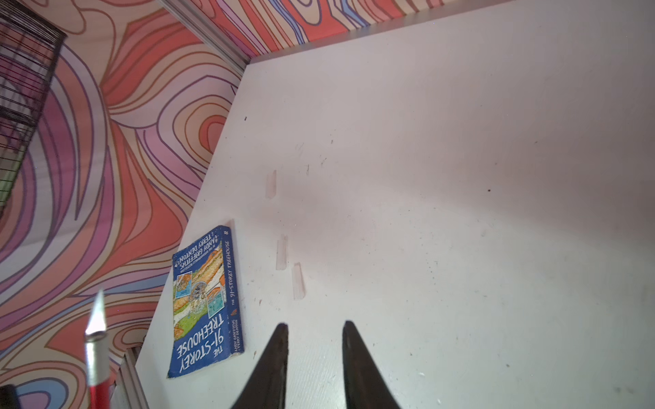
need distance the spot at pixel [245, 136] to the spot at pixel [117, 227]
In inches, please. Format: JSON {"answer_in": 13.1}
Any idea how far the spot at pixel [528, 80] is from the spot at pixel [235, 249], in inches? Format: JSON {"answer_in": 17.2}
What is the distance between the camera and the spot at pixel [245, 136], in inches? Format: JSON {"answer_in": 19.1}
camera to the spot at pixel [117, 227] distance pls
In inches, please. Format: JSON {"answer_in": 19.6}
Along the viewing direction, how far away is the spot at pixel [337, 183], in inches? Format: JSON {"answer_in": 12.5}
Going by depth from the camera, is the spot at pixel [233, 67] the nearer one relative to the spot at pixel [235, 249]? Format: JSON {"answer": false}
